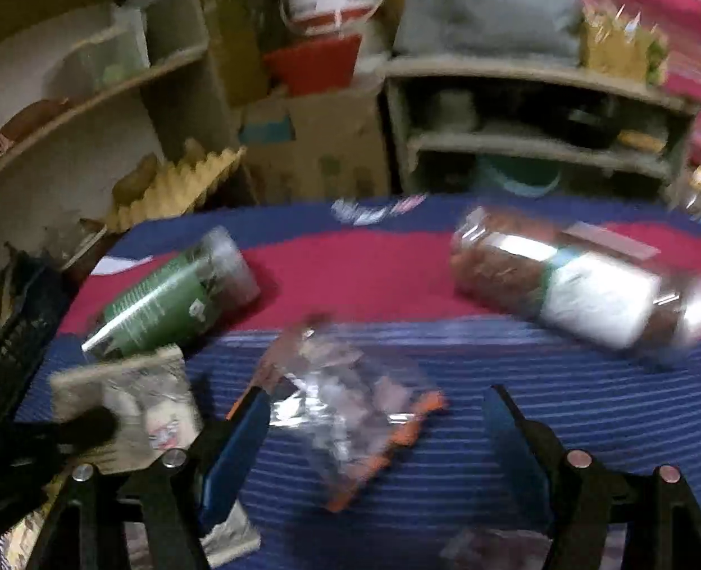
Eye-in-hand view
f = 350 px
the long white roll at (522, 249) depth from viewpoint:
no long white roll visible
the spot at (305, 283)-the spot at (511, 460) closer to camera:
the spot at (511, 460)
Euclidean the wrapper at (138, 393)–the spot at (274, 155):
0.694 metres
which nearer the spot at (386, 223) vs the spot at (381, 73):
the spot at (386, 223)
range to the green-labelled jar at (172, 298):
0.198 metres
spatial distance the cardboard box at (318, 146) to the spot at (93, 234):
0.488 metres
